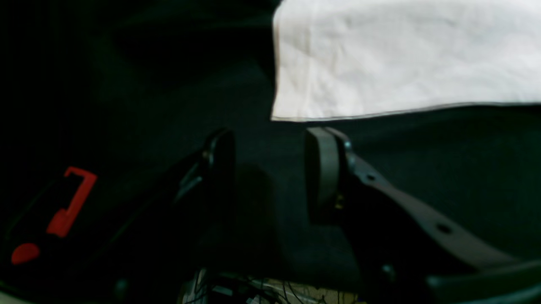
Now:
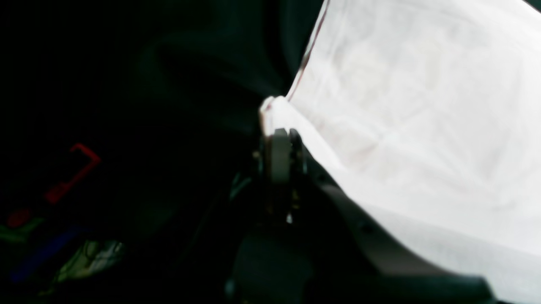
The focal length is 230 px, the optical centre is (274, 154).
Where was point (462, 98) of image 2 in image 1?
out of view
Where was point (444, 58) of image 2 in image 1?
out of view
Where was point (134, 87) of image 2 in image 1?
[103, 94]
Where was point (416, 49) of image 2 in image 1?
out of view
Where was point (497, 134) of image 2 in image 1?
out of view
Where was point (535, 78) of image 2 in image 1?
out of view
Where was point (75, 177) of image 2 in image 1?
[71, 202]
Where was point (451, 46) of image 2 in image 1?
out of view
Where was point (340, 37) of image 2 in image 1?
out of view
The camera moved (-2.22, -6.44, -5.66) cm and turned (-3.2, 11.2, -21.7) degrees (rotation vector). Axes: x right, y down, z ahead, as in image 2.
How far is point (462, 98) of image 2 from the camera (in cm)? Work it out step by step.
In image 1: out of view, so can't triangulate
Depth by eye ≈ 24.9 cm
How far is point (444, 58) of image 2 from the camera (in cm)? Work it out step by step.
In image 1: out of view, so can't triangulate
Depth by eye ≈ 26.6 cm
